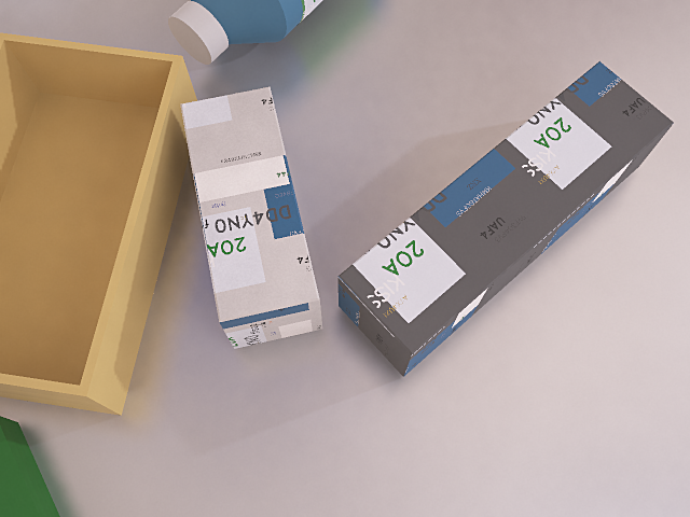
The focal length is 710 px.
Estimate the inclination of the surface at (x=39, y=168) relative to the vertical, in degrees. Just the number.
90

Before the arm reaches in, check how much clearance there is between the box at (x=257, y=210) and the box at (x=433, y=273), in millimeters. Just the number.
10

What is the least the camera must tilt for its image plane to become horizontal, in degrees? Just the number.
21

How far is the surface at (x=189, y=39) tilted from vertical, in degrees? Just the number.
0

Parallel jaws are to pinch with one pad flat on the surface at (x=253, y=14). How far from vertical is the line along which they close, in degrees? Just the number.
70

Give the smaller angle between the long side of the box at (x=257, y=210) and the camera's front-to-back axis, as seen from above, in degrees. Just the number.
13

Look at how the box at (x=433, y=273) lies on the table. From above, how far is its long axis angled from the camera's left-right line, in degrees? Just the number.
41

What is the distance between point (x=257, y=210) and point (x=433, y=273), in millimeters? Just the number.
83

